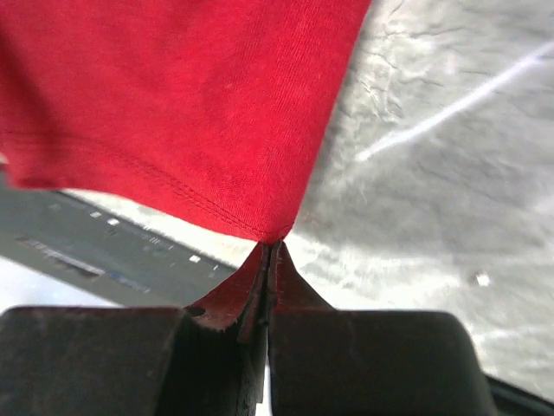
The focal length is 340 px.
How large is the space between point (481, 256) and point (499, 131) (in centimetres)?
6.0

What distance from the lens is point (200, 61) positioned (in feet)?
0.360

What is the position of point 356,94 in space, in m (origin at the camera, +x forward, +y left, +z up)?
(0.105, -0.022, 0.035)

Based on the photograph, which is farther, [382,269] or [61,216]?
[61,216]

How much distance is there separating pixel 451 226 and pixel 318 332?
11.7 cm

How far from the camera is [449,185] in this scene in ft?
0.390

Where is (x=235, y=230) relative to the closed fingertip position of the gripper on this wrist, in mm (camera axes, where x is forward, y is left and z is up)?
(2, 16, 8)

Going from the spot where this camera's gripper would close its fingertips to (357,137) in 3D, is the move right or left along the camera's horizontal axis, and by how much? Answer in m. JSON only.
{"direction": "right", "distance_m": 0.030}

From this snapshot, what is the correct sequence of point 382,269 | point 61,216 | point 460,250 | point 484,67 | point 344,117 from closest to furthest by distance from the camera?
point 484,67 < point 344,117 < point 460,250 < point 382,269 < point 61,216

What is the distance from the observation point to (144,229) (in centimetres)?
19.5

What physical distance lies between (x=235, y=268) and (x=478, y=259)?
12.4 cm

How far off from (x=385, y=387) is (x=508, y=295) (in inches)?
6.04

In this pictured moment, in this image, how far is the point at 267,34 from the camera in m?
0.097

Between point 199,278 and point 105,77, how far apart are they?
0.130 meters

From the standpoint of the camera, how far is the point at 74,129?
5.68 inches

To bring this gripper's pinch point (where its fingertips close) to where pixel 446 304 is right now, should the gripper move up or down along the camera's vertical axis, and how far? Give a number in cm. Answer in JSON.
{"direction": "down", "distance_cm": 3.0}

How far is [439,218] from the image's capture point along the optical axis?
13.1 cm

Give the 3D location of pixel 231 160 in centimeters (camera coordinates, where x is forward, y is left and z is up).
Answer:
(13.0, 2.0, 1.7)

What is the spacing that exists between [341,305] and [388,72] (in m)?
0.136

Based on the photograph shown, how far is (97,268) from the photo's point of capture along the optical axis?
0.237m

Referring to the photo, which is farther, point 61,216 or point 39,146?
point 61,216

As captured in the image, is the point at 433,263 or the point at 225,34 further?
the point at 433,263

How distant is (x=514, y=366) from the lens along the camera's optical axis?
0.624 feet

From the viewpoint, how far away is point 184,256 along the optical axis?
20.3cm

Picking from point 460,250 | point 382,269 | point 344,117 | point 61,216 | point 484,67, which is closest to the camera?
point 484,67

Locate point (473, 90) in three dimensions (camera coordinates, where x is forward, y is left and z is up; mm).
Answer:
(95, -53, 33)

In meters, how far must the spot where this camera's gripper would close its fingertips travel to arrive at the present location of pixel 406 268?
0.063
